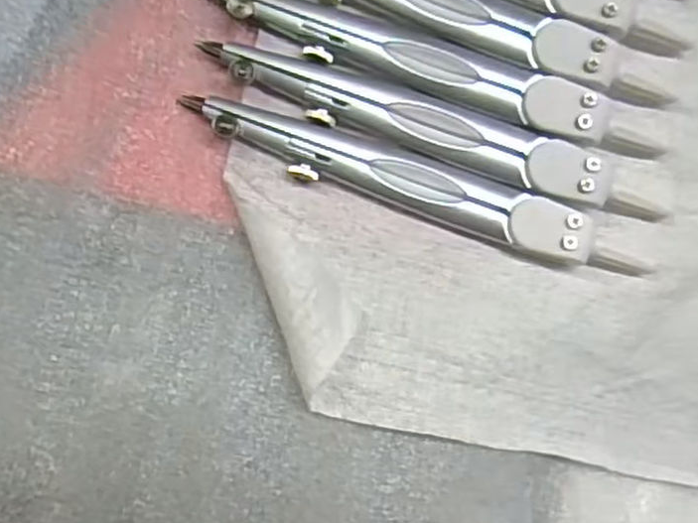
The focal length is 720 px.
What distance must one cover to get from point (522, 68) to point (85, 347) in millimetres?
133

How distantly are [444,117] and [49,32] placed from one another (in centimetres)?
10.4

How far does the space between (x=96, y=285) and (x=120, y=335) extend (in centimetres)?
1.4

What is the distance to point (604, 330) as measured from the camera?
198 millimetres

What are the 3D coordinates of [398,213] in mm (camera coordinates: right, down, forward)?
(13, -13, 195)

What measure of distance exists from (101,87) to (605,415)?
0.160 m

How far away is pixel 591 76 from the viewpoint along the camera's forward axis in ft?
0.625

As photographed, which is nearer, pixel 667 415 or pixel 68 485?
pixel 68 485

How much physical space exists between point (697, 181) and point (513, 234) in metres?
0.057

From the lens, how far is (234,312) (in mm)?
182

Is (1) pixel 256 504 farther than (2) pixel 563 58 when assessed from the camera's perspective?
No

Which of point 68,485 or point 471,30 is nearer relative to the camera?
point 68,485

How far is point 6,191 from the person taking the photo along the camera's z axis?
0.180 meters

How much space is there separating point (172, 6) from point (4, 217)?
0.068m

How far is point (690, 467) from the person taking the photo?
0.673 feet

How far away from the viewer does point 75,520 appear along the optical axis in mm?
164

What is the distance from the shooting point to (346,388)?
7.04 inches

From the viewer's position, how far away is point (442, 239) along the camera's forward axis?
7.69 inches

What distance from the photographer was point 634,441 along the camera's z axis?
20.2 centimetres

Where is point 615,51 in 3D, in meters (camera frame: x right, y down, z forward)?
(0.071, -0.056, 0.192)

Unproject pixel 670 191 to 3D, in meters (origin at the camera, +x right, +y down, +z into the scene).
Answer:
(0.089, -0.020, 0.199)
